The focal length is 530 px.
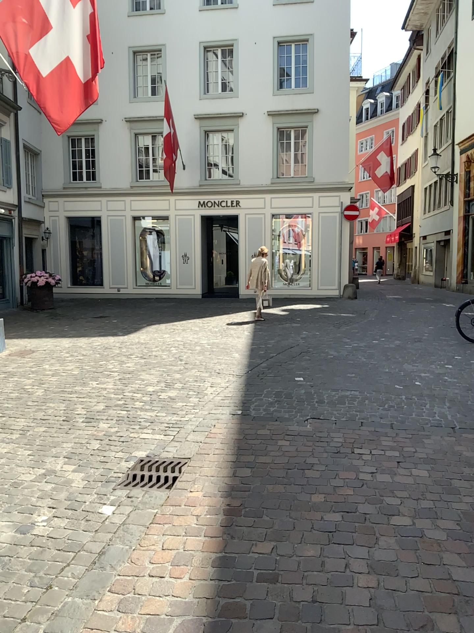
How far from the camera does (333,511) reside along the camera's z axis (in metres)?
2.93

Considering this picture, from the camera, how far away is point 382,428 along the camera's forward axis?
4391mm

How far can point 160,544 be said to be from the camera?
8.75 ft

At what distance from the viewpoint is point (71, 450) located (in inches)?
156

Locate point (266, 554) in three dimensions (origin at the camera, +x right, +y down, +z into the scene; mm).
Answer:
(137, 1145, 2533)

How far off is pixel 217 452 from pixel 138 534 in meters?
1.18

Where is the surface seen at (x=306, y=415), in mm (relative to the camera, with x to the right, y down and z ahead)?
(613, 905, 4754)

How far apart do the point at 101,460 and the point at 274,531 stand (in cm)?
157

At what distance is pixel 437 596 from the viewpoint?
221 cm

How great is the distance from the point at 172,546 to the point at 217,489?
0.66m

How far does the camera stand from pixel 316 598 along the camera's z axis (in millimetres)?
2203

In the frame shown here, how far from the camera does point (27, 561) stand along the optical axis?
2.53 meters

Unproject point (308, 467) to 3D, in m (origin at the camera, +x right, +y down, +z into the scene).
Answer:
(0.48, 1.03, 3.56)

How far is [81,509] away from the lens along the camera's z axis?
3049mm

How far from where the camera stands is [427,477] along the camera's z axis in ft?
11.0
